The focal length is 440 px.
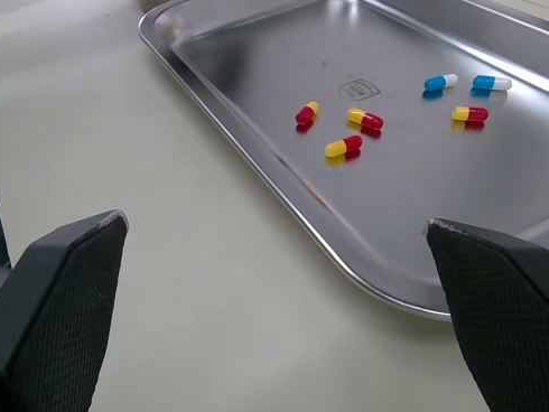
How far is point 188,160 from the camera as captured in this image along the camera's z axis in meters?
0.23

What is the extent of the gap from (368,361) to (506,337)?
3.32 inches

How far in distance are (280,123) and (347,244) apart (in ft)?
0.36

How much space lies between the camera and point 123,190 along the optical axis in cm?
22.3

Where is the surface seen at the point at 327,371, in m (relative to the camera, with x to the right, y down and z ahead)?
(0.018, 0.057, 0.153)

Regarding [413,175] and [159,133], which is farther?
[159,133]

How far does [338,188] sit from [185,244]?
77 millimetres

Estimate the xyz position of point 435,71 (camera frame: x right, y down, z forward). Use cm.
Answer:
(10.0, -8.5, 27.8)

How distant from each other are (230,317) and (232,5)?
25.9 cm

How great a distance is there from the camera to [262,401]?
0.15 meters

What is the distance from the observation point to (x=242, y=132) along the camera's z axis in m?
0.21

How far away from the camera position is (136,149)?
0.805ft

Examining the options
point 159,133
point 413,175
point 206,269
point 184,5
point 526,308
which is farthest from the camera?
point 184,5

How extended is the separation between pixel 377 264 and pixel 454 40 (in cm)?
21.5

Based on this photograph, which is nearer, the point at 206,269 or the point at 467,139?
the point at 206,269

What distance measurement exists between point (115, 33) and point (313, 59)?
0.579ft

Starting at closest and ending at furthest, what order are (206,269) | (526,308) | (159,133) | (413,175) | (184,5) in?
(526,308), (206,269), (413,175), (159,133), (184,5)

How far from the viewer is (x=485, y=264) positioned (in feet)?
0.27

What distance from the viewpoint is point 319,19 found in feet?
1.11

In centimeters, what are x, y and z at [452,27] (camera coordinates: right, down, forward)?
(12.1, -12.2, 30.3)

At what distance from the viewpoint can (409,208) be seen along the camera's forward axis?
0.20 meters

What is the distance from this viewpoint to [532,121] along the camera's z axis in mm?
238
